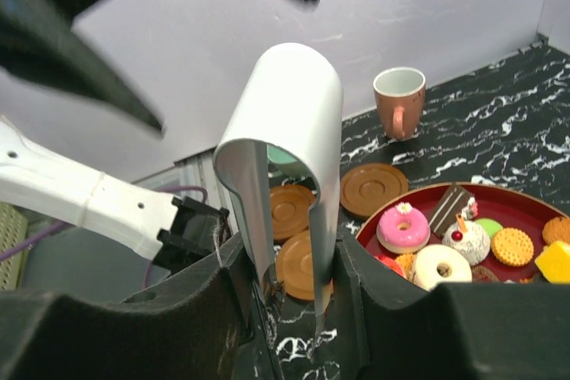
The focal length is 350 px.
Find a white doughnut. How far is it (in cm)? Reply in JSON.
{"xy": [437, 261], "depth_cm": 40.4}
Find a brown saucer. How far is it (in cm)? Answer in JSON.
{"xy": [292, 198], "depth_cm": 56.2}
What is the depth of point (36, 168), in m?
0.326
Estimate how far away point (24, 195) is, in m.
0.325
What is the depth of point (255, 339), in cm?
43.1
